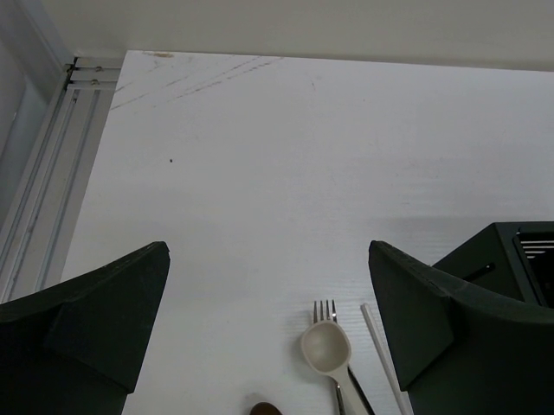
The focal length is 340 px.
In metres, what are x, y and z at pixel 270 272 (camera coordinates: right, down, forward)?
(-0.010, 0.066, 0.373)

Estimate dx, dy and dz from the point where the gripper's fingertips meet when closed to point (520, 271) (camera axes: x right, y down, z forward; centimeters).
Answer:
(19.0, 2.9, 10.6)

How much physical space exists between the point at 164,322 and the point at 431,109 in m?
0.473

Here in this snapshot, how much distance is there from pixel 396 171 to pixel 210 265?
0.886 ft

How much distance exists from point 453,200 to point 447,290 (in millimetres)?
398

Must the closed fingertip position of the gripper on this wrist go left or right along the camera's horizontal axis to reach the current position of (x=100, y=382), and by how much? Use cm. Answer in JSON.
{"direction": "left", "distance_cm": 4.4}

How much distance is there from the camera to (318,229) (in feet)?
1.320

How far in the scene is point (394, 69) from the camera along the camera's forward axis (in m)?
0.551

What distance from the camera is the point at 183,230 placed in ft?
1.277

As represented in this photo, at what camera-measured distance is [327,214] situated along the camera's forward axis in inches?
16.27

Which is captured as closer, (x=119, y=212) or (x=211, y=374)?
(x=211, y=374)

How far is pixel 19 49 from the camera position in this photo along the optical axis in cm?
52.0

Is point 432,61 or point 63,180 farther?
point 432,61

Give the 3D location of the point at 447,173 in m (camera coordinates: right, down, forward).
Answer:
(0.228, -0.053, 0.458)

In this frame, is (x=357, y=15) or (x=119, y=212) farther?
(x=357, y=15)

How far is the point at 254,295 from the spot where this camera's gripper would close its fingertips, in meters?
0.223

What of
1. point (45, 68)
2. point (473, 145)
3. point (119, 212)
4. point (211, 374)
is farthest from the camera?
point (45, 68)

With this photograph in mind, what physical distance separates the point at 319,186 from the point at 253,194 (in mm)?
85

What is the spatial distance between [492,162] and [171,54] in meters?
0.505

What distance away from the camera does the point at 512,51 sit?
558 mm

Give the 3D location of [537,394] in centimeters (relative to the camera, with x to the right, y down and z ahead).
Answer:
(4.3, 3.0, 5.6)

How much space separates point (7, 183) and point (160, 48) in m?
0.297

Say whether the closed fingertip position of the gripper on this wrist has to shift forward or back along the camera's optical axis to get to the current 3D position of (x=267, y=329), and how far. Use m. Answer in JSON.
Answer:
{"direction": "forward", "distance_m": 0.194}

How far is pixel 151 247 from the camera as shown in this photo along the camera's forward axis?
0.132 meters

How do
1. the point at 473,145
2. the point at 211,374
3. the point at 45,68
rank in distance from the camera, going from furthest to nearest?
1. the point at 45,68
2. the point at 473,145
3. the point at 211,374

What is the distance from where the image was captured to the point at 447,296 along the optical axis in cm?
8.3

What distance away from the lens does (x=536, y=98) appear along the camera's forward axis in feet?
1.794
